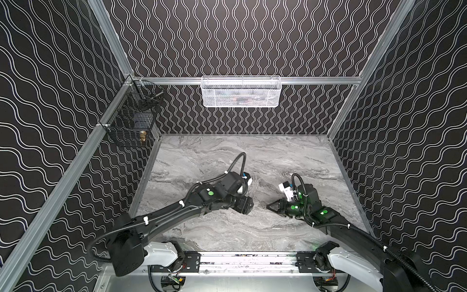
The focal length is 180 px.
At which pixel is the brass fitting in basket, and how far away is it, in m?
(142, 133), 0.824 m
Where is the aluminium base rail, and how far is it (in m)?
(211, 263), 0.769 m
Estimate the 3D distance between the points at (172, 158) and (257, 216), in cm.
59.6
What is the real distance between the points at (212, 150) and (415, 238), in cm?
98.5
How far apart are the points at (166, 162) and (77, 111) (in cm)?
51.4
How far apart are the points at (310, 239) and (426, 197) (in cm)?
44.1
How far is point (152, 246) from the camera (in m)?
0.537
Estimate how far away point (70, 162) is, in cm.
59.7
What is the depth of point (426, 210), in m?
0.622
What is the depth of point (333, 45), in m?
0.839
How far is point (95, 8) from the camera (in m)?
0.699
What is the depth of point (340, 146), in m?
1.145
